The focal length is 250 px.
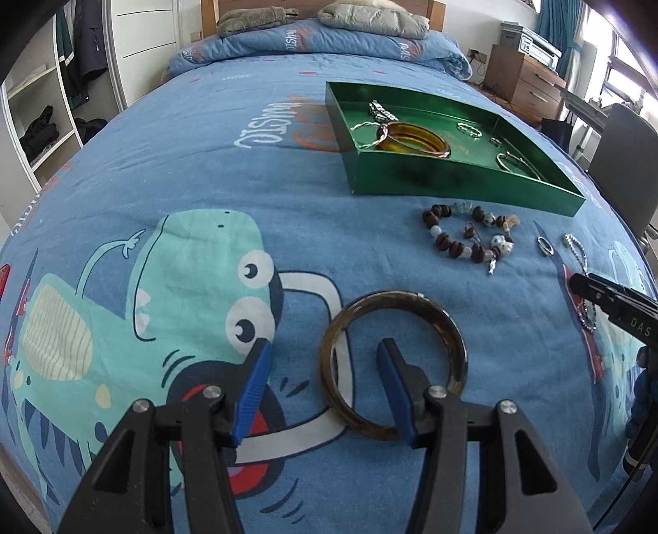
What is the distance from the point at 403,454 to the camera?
91 millimetres

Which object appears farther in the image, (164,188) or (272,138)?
(272,138)

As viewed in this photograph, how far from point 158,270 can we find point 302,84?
1.411ft

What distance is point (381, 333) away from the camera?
124 mm

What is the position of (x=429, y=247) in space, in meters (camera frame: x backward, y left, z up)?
(-0.151, -0.066, 0.019)

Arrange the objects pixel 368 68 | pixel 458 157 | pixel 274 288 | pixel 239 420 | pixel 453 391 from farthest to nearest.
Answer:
pixel 368 68 > pixel 458 157 > pixel 274 288 > pixel 453 391 > pixel 239 420

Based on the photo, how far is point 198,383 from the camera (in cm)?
10.6

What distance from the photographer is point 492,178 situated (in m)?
0.16

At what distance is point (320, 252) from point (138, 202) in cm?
17.5

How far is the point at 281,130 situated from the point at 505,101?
1762 millimetres

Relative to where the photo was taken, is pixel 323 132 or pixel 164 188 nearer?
pixel 164 188

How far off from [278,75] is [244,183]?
478mm

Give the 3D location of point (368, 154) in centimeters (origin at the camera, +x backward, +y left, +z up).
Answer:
(-14.5, -2.7, 7.8)

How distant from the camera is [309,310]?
0.13 metres

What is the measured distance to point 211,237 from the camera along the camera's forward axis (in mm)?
151

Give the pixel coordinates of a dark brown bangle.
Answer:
(448, 325)

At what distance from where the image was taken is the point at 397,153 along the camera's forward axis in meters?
0.14

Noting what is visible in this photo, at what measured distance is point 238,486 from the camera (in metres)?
0.08
